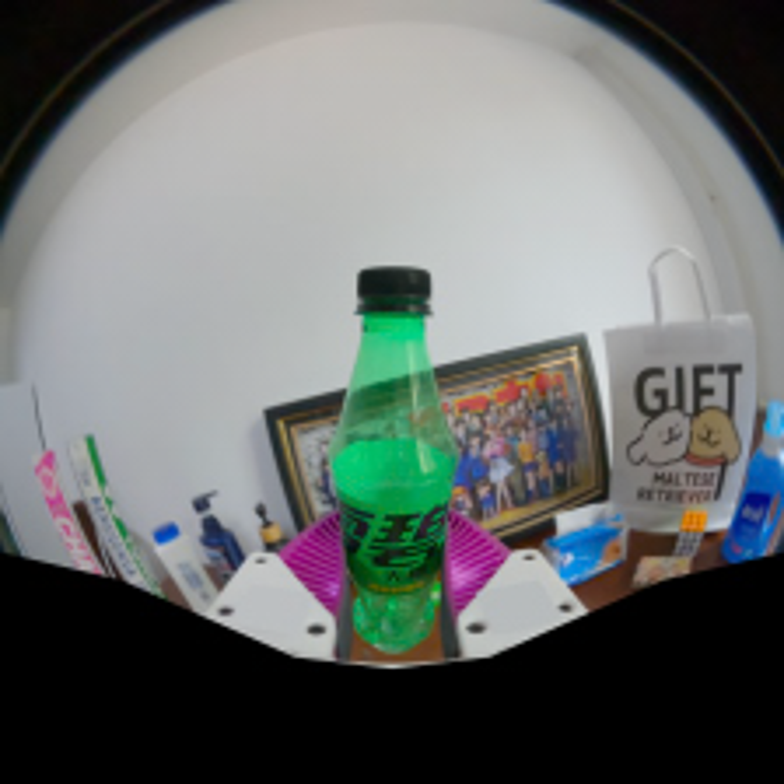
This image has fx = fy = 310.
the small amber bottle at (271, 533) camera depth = 16.7 in
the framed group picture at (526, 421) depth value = 20.4 in
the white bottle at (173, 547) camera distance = 14.2 in
